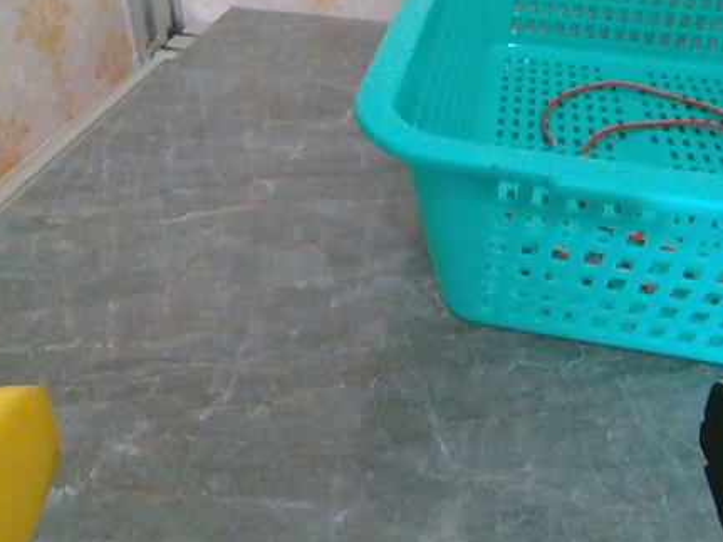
Figure out whether the teal basket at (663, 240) lies left or right of the hand. Looks like right.
how far ahead of the gripper tips is the teal basket along its axis The teal basket is 10.6 cm ahead.
